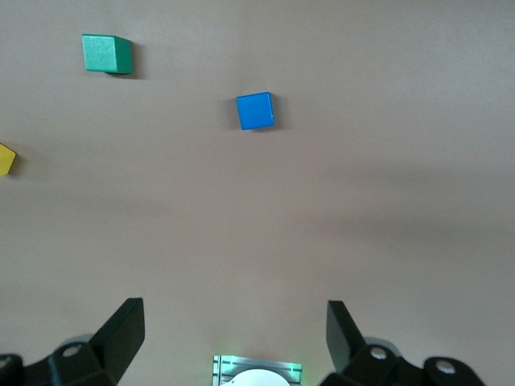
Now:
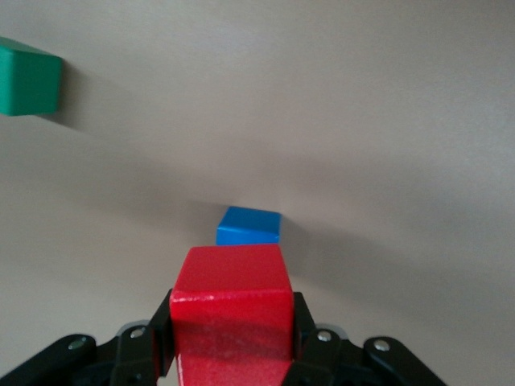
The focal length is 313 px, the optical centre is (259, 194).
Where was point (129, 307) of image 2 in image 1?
[198, 183]
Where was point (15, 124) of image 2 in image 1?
[111, 87]
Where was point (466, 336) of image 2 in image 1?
[399, 134]
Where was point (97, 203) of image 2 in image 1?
[165, 120]
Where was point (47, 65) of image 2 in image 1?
[125, 44]
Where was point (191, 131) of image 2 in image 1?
[207, 58]
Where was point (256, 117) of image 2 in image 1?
[239, 38]
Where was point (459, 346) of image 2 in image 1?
[398, 143]
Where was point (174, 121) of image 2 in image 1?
[196, 55]
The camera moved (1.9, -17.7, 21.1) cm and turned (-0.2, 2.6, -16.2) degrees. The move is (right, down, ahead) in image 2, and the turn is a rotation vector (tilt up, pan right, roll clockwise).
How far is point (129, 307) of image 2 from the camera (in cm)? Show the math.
Match in image 1: (198, 183)
Lens distortion: small
With the camera's turn undone = (198, 183) rotated by (0.2, -2.6, 16.2) degrees = (189, 163)
Disparity in y = 163 - 307 = -144 px
Pixels from centre = 163 - 194 = -31 px
Depth = (focal length × move down - pixels from centre × move ahead) / disparity = (313 × (-17.7) - (-31) × 21.1) / (-144) = (-5540.1 - (-654.1)) / (-144) = -4886 / (-144) = 33.9 cm
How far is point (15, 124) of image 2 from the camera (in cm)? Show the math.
Match in image 1: (111, 87)
Lens distortion: small
With the camera's turn undone = (111, 87) rotated by (0.2, -2.6, 16.2) degrees = (130, 44)
Disparity in x = 130 - 15 = 115 px
Pixels from centre = 130 - 259 = -129 px
Depth = (focal length × move right - pixels from centre × move ahead) / disparity = (313 × 1.9 - (-129) × 21.1) / 115 = (594.7 - (-2721.9)) / 115 = 3316.6 / 115 = 28.8 cm
